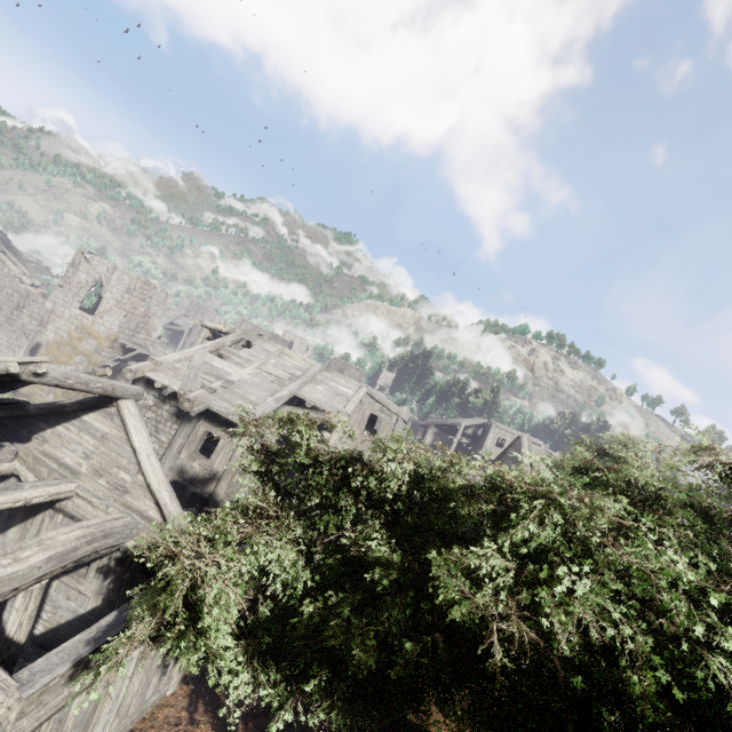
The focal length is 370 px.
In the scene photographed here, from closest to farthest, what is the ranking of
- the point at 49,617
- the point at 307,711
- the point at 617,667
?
the point at 617,667, the point at 307,711, the point at 49,617

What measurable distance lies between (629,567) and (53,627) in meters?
13.5

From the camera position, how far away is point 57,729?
572 cm

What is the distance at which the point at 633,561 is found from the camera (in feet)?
12.3

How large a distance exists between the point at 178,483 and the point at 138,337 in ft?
66.0

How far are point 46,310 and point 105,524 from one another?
89.5ft

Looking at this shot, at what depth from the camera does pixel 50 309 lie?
27594 mm

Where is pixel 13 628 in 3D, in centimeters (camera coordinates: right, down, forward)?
(-703, 523, 730)

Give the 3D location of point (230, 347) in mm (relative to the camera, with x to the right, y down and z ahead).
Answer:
(-6723, -936, 18156)

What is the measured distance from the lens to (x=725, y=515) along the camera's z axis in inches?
191

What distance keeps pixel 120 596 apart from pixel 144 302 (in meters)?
24.6

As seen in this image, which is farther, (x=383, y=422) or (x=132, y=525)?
(x=383, y=422)

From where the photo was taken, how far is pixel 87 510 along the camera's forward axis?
9.60 metres

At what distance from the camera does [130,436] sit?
32.1ft

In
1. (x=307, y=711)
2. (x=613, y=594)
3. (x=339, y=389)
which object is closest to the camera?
(x=613, y=594)

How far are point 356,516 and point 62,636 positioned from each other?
9.66m

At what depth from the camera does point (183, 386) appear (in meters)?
13.2

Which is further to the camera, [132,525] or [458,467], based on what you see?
[132,525]

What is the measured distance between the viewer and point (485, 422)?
3559cm

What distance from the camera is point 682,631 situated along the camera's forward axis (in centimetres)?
341

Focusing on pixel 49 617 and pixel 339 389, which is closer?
pixel 49 617

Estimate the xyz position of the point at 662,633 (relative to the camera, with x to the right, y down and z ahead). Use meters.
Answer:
(2.80, 2.52, 3.45)

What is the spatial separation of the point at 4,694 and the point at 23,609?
3341mm
